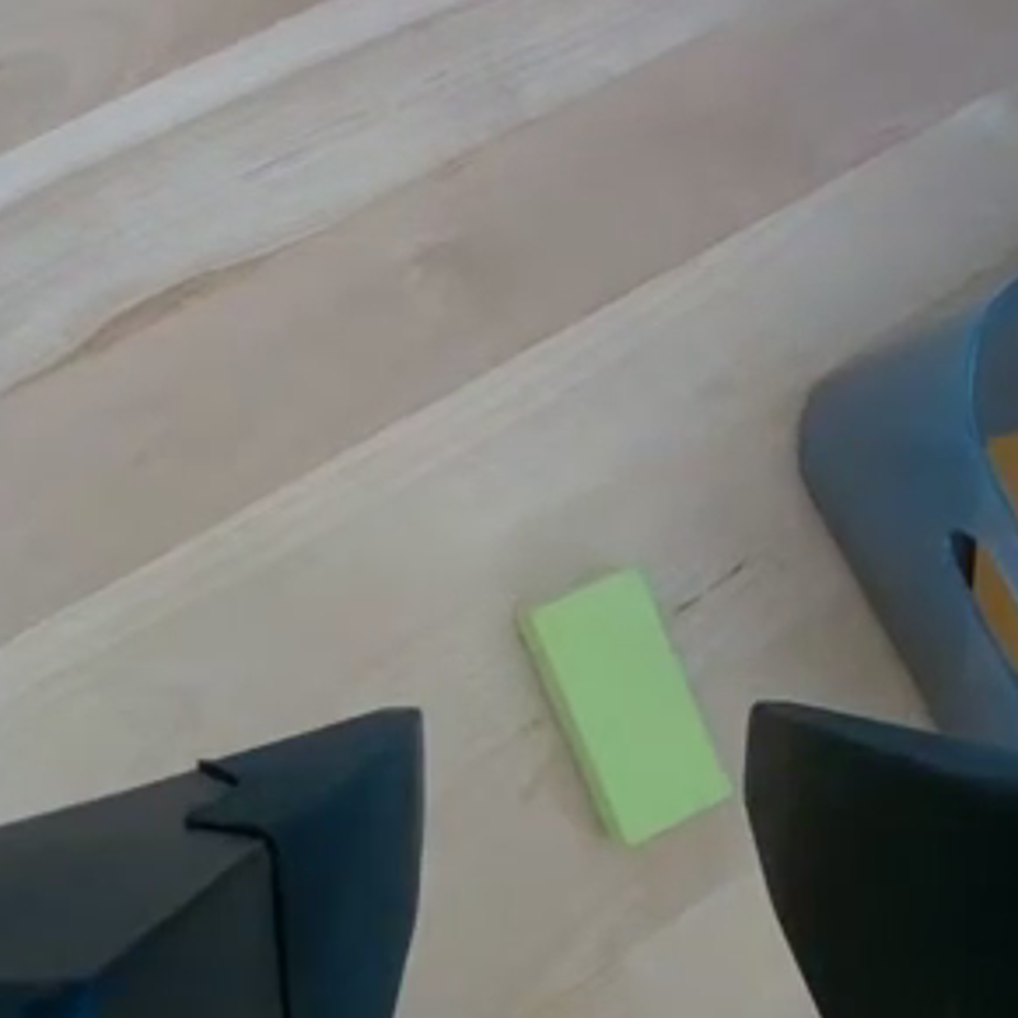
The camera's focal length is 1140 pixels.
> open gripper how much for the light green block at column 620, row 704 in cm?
3 cm.
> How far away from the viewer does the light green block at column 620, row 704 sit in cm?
27 cm.
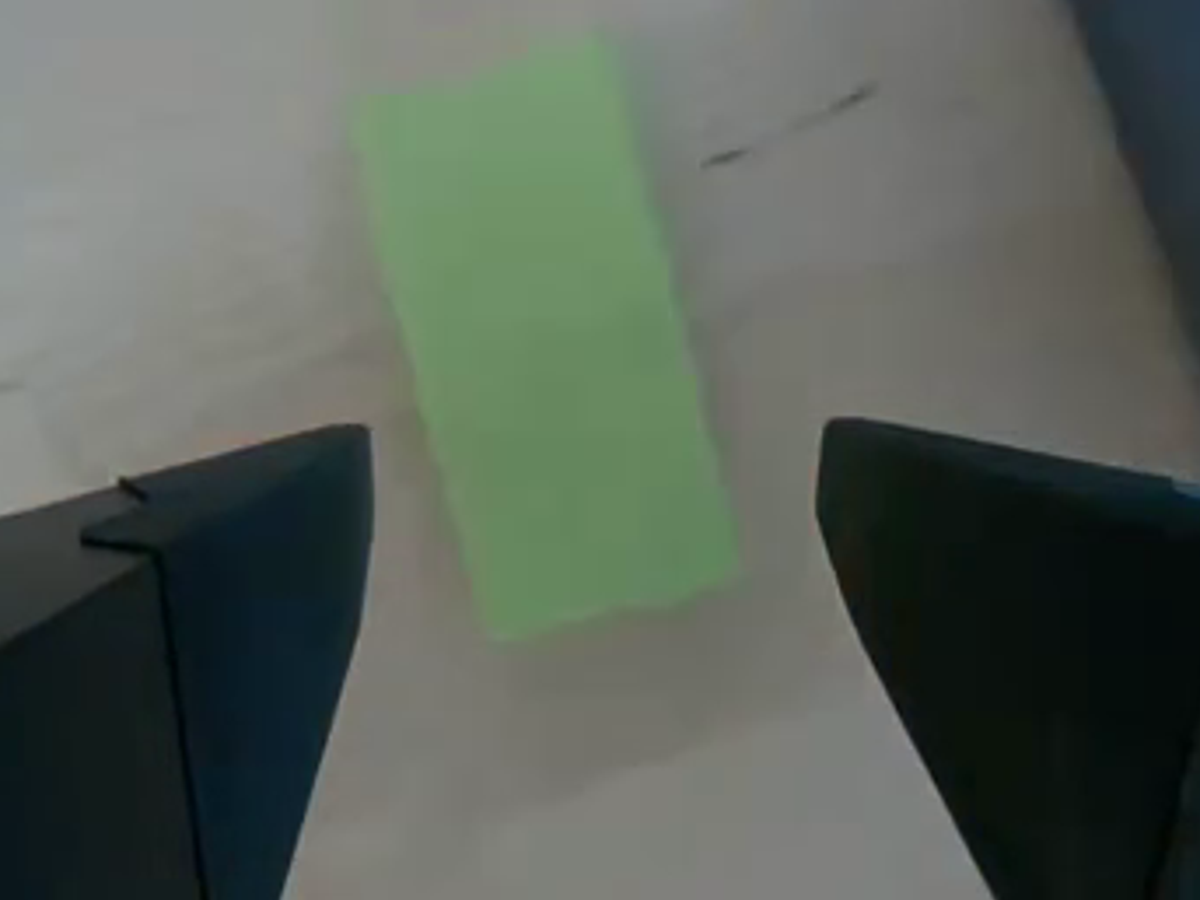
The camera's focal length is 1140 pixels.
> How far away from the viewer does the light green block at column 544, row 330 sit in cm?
12 cm.
